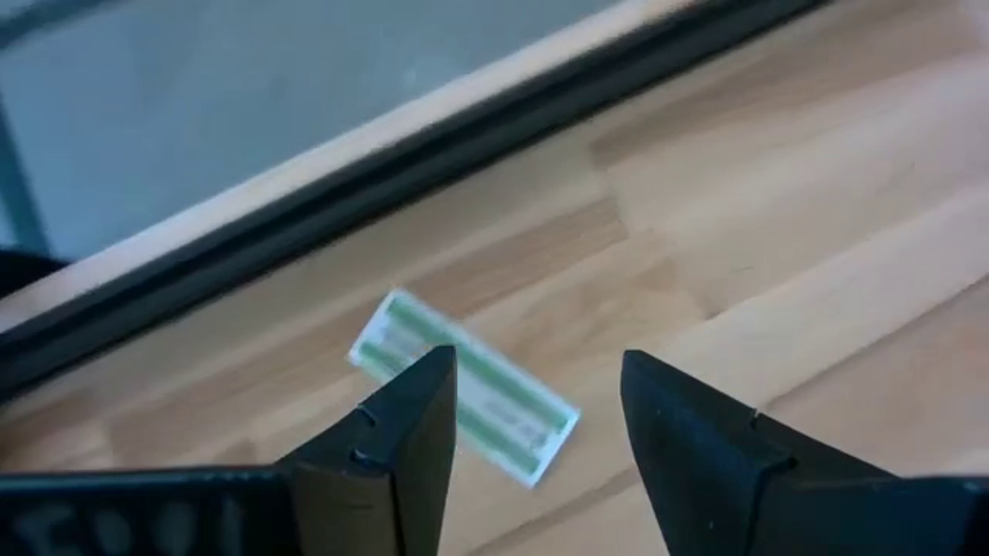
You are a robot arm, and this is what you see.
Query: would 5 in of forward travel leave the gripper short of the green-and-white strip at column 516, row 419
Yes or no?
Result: No
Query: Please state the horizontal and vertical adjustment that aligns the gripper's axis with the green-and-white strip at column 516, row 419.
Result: Left: 0.1 in / down: 2.5 in
